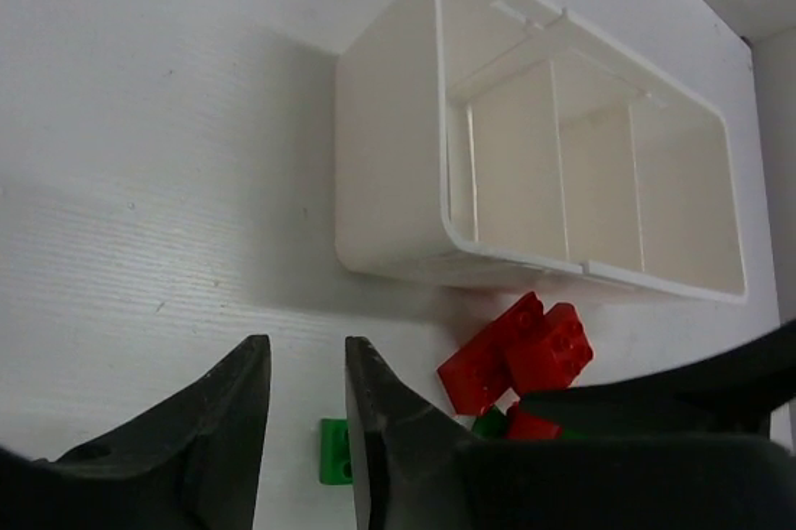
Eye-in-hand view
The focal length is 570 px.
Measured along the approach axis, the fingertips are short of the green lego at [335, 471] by 2 cm.
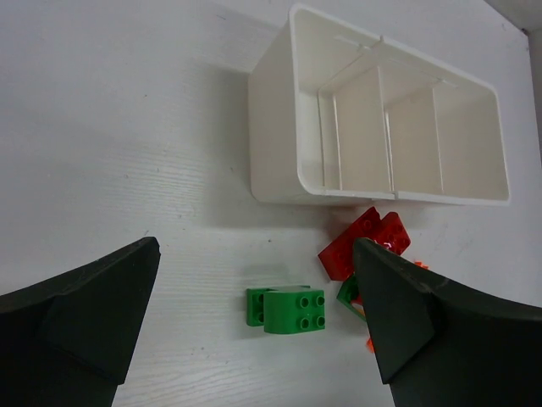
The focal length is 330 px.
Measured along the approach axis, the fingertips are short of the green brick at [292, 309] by 2 cm.
